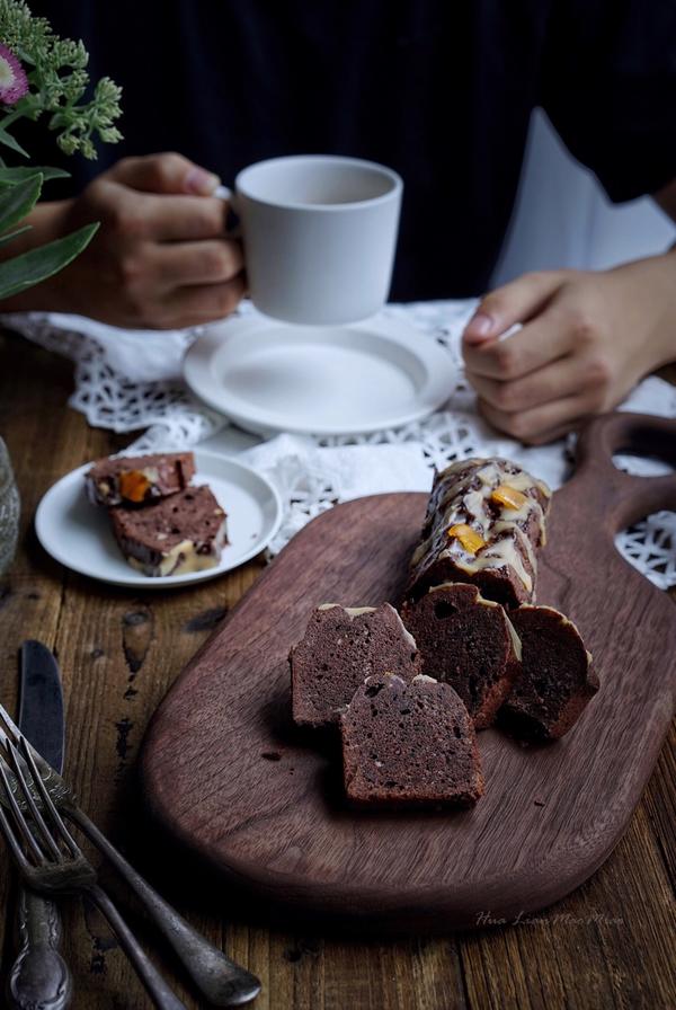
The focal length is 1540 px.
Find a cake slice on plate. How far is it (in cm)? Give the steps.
Pixel: (172, 533)
Endpoints: (117, 541), (225, 525)
Span in the image = √((225 − 117)² + (541 − 525)²) = 109 px
Physical span ≈ 5.1 cm
Depth = focal length × physical span / span in the image = 1540 × 5.1 / 109 = 72.1 cm
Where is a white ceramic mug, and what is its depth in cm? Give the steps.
Pixel: (319, 236)
Endpoints: (301, 154), (337, 324)
Span in the image = √((337 − 301)² + (324 − 154)²) = 174 px
Physical span ≈ 9.0 cm
Depth = focal length × physical span / span in the image = 1540 × 9.0 / 174 = 79.7 cm
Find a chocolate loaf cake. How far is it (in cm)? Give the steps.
Pixel: (482, 530)
Endpoints: (460, 581), (513, 463)
Span in the image = √((513 − 460)² + (581 − 463)²) = 129 px
Physical span ≈ 5.7 cm
Depth = focal length × physical span / span in the image = 1540 × 5.7 / 129 = 68.0 cm
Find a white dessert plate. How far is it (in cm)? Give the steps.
Pixel: (319, 374)
Endpoints: (184, 372), (452, 379)
Span in the image = √((452 − 184)² + (379 − 372)²) = 268 px
Physical span ≈ 15.2 cm
Depth = focal length × physical span / span in the image = 1540 × 15.2 / 268 = 87.3 cm
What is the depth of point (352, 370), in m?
0.880
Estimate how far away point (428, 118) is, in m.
1.071
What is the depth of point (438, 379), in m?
0.857
